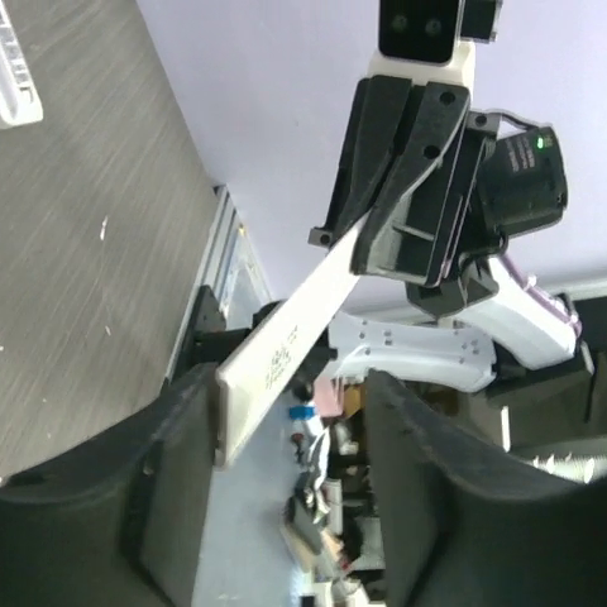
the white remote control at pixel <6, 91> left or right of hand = Left.
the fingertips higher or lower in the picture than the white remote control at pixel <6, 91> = Lower.
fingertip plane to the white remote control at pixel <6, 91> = 24.7 centimetres.
